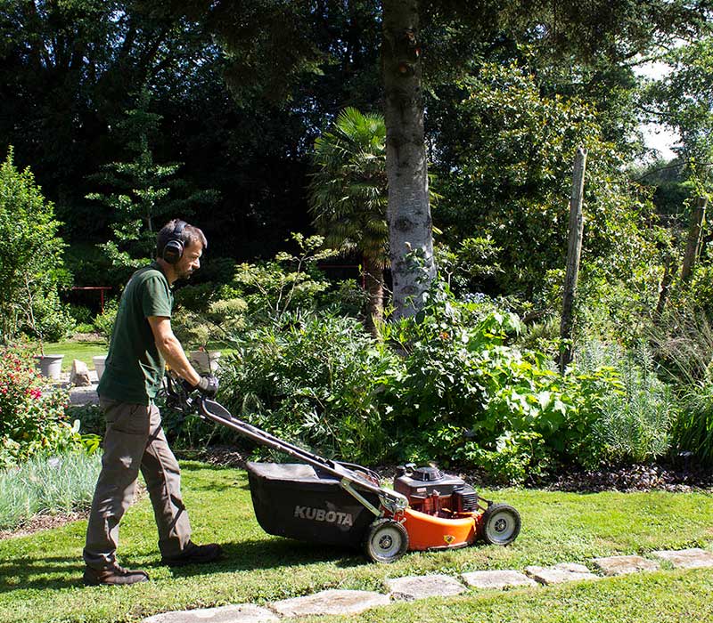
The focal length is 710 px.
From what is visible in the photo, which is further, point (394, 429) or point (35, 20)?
point (35, 20)

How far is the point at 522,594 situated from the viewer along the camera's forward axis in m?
3.50

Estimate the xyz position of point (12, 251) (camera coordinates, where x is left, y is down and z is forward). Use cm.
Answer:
(705, -123, 1452)

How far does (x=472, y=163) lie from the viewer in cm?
1628

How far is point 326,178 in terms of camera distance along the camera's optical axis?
16.0m

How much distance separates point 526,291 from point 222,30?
25.6 feet

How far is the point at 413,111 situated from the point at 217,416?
5.71m

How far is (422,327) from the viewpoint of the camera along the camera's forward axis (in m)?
6.08

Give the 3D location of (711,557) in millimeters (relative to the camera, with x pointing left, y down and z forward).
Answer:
(-2072, 1438, 4129)

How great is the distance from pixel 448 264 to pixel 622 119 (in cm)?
1658

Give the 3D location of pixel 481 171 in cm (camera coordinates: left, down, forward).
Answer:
(-279, -312, 1574)

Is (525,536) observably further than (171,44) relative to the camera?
No

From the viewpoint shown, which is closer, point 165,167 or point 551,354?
point 551,354

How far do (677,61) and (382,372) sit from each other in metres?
22.6

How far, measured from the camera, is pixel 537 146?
49.7 ft

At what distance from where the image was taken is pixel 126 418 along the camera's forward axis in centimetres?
373

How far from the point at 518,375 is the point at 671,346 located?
1.97 m

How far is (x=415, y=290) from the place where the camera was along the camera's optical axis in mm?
8102

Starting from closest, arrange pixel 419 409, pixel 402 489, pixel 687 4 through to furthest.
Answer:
pixel 402 489
pixel 419 409
pixel 687 4

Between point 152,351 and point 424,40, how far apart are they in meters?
8.55

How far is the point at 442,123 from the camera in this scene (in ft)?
77.5

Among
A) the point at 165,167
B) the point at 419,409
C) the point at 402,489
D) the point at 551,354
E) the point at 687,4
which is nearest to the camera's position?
the point at 402,489

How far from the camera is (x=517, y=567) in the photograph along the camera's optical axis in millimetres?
3947
